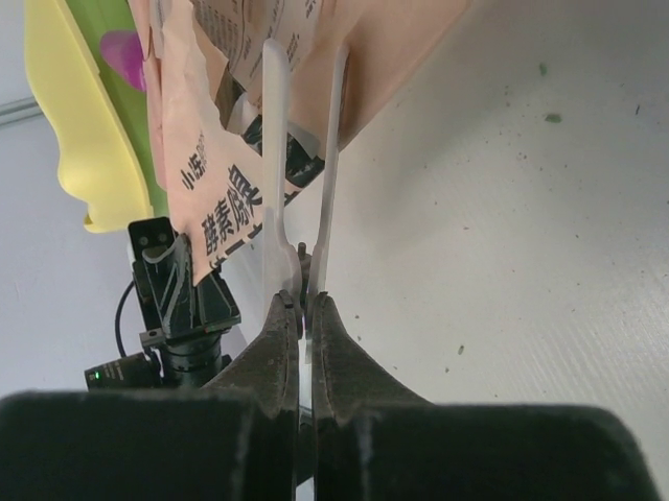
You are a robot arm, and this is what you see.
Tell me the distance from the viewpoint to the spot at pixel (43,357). Maybe 31.1 inches.
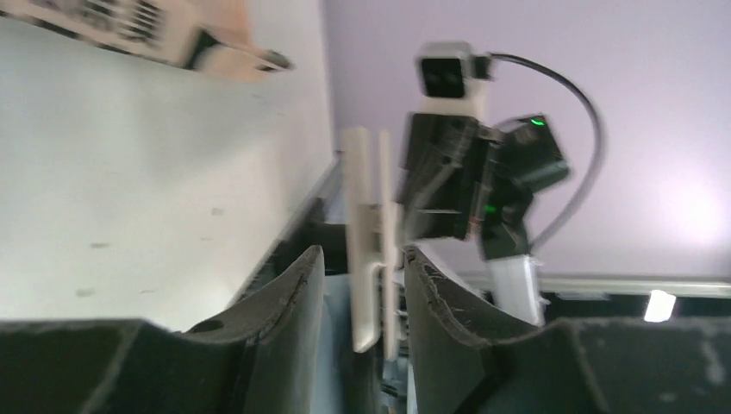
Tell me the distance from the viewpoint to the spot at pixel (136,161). Maybe 8.2 inches.
